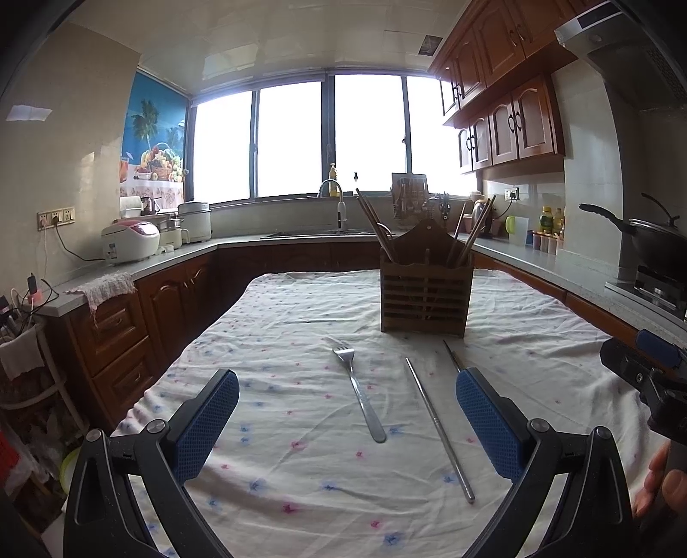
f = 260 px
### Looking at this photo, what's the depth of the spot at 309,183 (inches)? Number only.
96.9

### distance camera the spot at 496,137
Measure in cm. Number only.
140.2

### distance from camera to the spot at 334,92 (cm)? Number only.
218.3

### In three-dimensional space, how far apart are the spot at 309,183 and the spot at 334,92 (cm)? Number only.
100.2

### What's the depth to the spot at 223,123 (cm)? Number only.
229.2

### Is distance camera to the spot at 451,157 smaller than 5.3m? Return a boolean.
true

